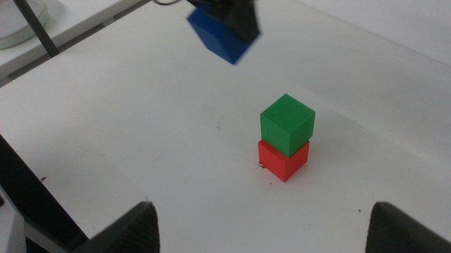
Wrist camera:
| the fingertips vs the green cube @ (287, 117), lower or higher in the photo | Lower |
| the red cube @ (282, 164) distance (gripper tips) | 13 inches |
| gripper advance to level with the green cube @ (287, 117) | 12 inches |
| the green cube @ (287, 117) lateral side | Right |
